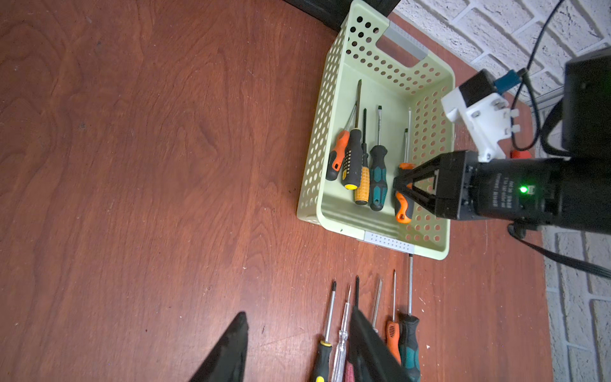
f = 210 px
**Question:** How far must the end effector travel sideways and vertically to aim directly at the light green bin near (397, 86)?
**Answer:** 18.3 centimeters right and 7.4 centimeters up, roughly.

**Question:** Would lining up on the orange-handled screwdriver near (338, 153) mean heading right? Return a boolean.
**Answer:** True

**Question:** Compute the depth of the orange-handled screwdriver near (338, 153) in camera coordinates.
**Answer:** The camera is 32.2 centimeters from the orange-handled screwdriver near (338, 153).

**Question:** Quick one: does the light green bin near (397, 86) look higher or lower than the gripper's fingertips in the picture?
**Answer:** The light green bin near (397, 86) is higher in the picture.

